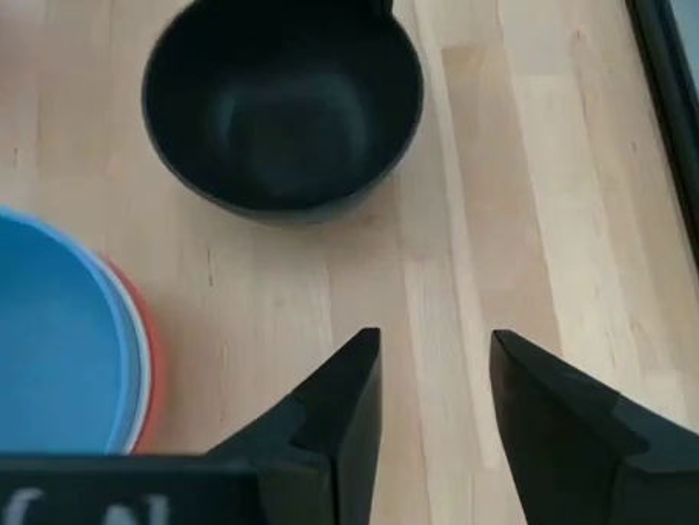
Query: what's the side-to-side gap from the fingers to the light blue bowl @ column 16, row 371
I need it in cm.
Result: Something like 21.1 cm left.
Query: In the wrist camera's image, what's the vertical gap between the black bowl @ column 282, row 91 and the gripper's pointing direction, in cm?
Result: I'd say 5.4 cm up.
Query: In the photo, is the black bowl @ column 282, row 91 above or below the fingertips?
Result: In the photo, the black bowl @ column 282, row 91 is above the fingertips.
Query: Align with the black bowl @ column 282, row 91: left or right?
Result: Confirmed: left.
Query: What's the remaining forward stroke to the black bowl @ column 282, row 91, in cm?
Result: 25.6 cm more.
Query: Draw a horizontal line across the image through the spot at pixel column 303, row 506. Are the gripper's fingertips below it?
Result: No.
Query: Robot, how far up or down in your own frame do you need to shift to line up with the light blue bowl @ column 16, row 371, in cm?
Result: Estimate: 9.0 cm down.
